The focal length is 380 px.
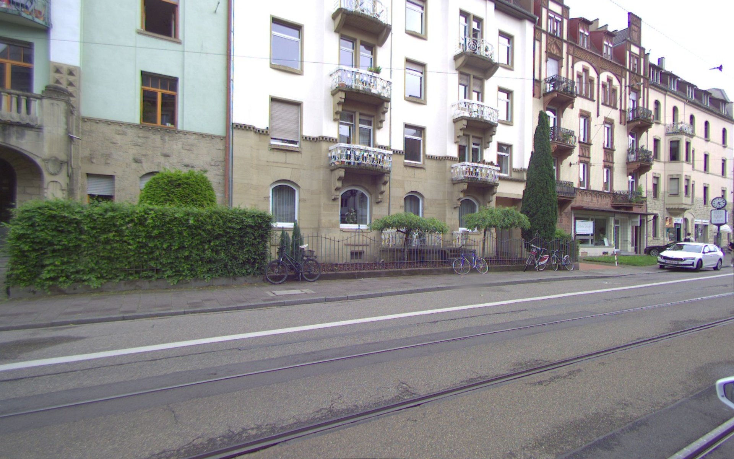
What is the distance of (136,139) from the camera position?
14.2 metres

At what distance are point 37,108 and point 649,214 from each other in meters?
44.5

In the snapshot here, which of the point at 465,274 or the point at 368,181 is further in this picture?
the point at 368,181

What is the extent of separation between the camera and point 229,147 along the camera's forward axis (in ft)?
51.8

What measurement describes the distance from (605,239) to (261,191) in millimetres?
28870

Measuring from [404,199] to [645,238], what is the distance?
26867mm

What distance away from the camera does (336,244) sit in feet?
59.6

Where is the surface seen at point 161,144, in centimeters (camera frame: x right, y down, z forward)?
(-809, -326, 1462)

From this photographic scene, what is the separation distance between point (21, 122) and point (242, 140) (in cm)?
698

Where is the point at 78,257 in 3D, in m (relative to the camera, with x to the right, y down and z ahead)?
(-6.80, 0.58, 8.77)

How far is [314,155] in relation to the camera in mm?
17858

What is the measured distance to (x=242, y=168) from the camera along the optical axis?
16.0 m

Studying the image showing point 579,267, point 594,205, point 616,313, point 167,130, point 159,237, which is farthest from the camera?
point 594,205

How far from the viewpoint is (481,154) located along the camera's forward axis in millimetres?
23276

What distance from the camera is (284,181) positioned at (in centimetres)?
1749

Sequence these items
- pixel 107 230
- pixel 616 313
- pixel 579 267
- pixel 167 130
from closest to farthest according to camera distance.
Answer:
pixel 616 313, pixel 107 230, pixel 167 130, pixel 579 267

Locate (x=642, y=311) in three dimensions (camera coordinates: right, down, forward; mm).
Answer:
(5526, 1541, 7638)

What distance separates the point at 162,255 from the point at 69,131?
22.9ft

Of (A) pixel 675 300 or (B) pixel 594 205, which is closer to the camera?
(A) pixel 675 300

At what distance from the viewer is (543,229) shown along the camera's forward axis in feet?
59.3

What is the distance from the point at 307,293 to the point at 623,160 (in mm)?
34124

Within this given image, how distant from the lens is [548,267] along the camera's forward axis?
17.1m

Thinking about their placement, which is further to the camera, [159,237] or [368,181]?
[368,181]
